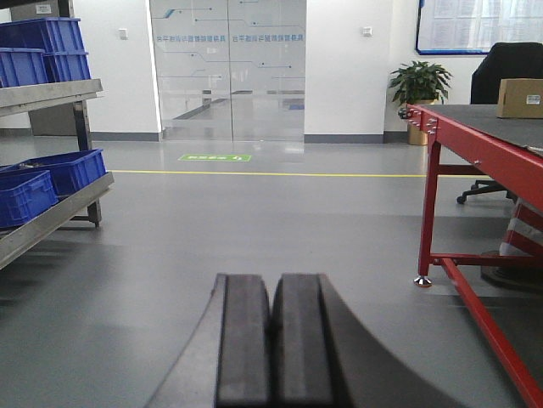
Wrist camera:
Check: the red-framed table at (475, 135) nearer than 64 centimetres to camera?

No

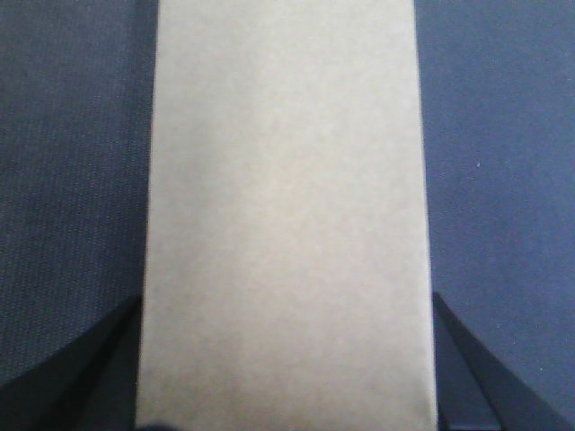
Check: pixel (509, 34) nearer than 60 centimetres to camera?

Yes

